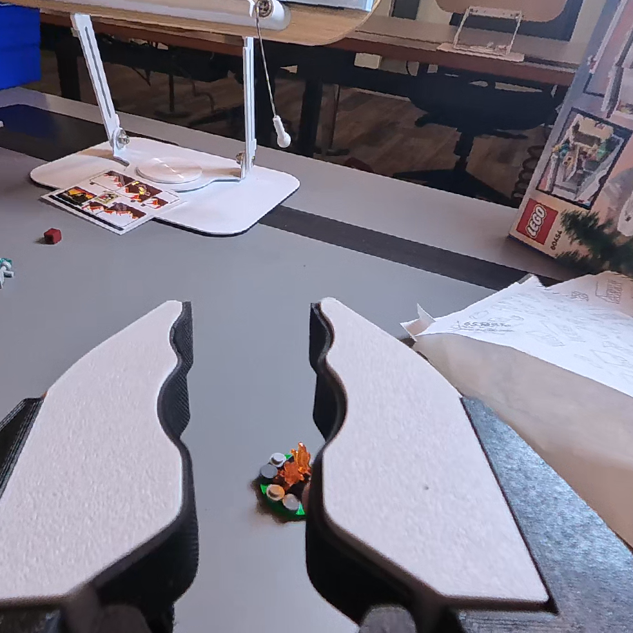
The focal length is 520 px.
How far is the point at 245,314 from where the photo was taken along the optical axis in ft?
1.099

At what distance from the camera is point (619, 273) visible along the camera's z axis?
0.427 m

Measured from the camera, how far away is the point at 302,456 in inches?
8.96

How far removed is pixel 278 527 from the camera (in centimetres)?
21.1

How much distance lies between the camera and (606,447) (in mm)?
245

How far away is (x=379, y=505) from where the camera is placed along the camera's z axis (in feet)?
0.243

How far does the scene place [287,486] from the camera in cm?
22.0

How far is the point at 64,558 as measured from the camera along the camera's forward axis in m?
0.061

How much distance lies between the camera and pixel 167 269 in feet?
1.200
